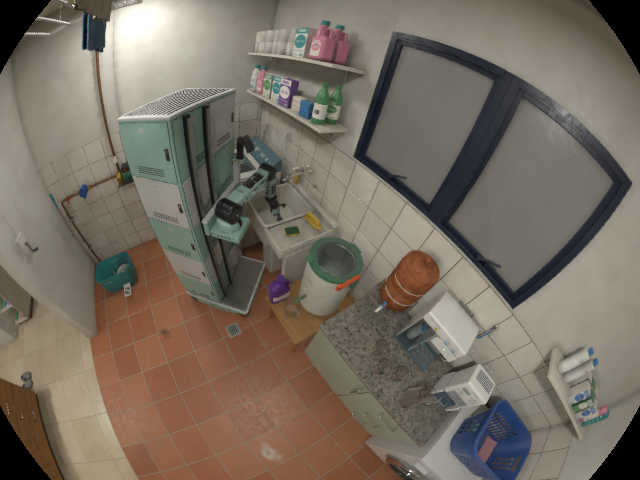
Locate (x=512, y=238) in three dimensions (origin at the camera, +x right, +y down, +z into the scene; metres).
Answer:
(0.807, -0.006, 0.658)

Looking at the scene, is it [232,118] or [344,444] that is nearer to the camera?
[232,118]

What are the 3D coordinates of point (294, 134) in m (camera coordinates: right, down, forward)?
(-0.210, -0.868, 1.635)

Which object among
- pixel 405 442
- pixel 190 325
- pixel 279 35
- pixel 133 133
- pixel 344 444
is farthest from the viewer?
pixel 190 325

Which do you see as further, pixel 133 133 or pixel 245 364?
pixel 245 364

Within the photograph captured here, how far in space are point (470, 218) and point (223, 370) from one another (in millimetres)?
2017

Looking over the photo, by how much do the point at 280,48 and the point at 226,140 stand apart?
767 millimetres

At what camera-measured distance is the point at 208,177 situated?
1021 millimetres

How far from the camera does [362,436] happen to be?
1282 millimetres

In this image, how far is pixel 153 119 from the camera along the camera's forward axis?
574 mm

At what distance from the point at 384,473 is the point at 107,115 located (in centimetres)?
383.3

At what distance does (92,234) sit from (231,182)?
194.7 centimetres

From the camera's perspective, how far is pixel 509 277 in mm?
703

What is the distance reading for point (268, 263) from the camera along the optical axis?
2116 mm

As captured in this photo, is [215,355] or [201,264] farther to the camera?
[215,355]

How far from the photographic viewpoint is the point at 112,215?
1.549 metres

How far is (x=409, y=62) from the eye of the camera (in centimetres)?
72.0

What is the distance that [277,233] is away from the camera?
1.470 meters

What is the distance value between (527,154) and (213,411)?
8.069 feet

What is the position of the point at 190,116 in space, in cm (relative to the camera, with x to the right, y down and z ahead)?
(-54.1, -51.6, 69.2)

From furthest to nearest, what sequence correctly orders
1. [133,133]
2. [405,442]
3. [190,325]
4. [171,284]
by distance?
[171,284] → [190,325] → [405,442] → [133,133]

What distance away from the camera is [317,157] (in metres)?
1.509

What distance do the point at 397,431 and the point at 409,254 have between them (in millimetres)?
1069
